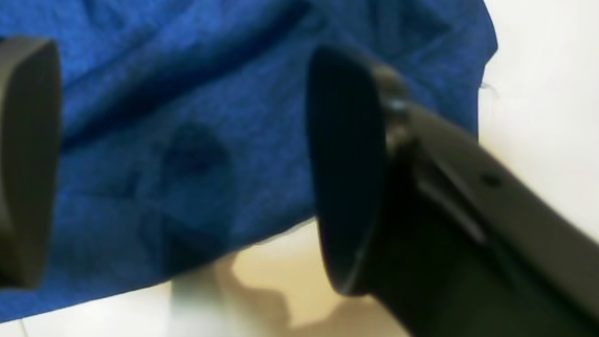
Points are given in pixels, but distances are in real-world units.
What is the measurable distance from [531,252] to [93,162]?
0.517ft

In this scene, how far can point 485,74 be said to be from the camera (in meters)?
0.20

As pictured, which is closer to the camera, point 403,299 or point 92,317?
point 403,299

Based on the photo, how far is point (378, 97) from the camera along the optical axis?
9.1 cm

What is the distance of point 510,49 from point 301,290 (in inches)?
4.04

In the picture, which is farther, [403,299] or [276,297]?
[276,297]

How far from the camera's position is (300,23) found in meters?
0.19

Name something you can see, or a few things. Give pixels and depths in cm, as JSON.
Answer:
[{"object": "shirt", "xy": [406, 30], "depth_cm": 18.7}]

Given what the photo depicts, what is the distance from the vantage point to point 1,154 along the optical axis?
7.6 centimetres

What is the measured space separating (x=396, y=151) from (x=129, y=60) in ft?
0.40

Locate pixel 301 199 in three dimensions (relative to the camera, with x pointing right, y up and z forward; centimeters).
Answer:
(-0.1, -1.0, 19.6)

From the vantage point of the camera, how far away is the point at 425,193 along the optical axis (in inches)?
3.33

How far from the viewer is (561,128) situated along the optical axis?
198 millimetres

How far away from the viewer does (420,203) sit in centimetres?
8.6

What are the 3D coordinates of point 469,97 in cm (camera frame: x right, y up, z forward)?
(4.9, 2.1, 18.4)

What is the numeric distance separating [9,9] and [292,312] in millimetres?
148

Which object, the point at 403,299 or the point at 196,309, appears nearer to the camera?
the point at 403,299

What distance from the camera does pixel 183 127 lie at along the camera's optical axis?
193 millimetres
